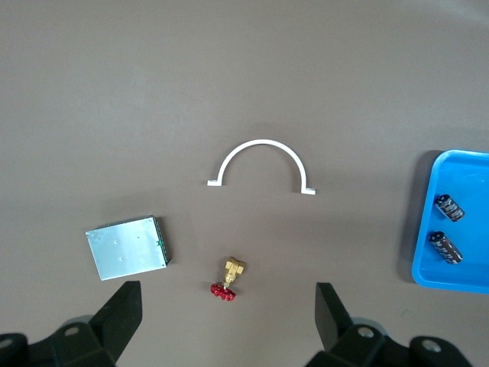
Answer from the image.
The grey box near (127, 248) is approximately 133 millimeters in width.
